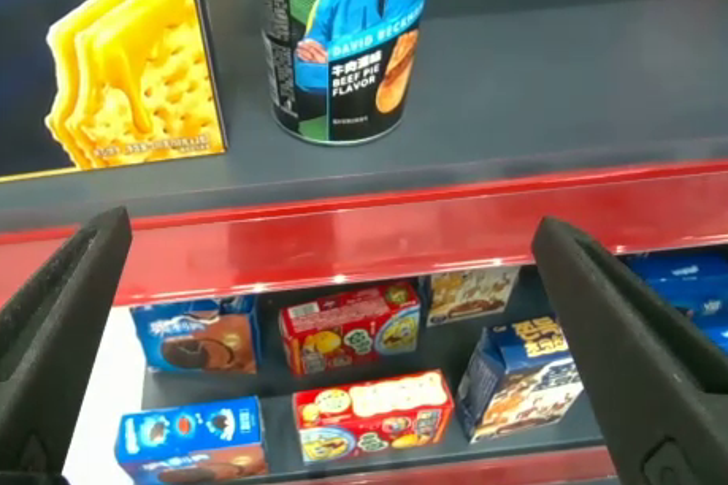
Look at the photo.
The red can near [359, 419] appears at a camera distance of 52.4 centimeters.
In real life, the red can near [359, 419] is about 15.9 centimeters long.
